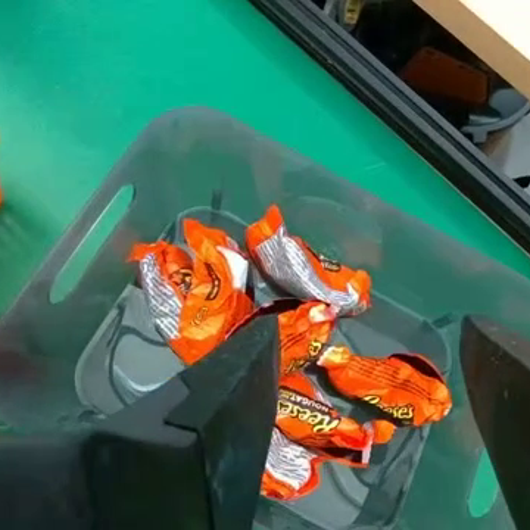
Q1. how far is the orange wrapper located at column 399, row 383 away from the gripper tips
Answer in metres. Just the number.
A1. 0.136

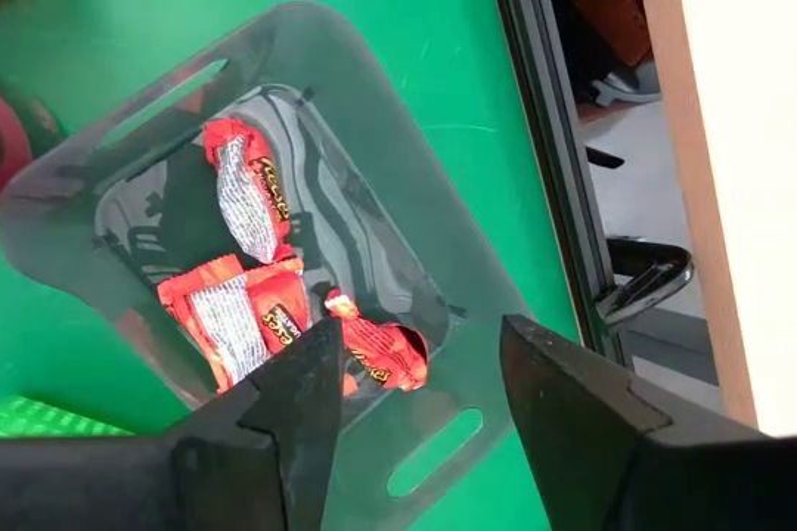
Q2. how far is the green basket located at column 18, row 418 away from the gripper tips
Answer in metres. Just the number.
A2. 0.181

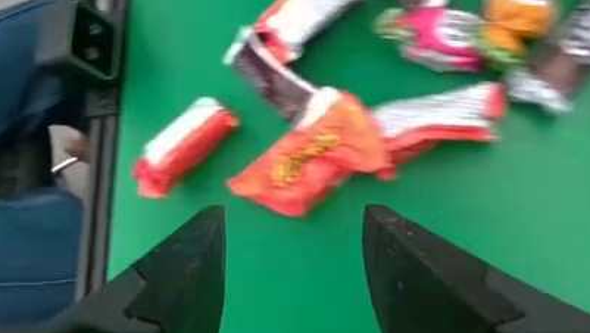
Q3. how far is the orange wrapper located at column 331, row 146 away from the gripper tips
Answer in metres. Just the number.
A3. 0.142

